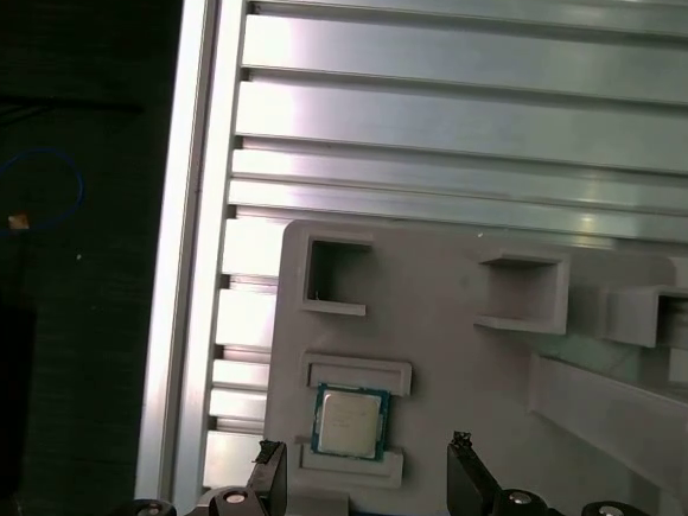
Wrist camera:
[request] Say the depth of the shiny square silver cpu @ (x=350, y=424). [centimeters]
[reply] 23.8 cm
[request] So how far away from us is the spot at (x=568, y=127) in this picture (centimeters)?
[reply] 27.0 cm
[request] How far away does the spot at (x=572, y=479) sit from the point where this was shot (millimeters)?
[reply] 250 mm
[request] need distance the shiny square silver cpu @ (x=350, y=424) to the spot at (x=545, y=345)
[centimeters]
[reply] 11.4 cm
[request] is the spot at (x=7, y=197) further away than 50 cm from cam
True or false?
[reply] true
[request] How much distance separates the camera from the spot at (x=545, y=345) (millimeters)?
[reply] 255 mm
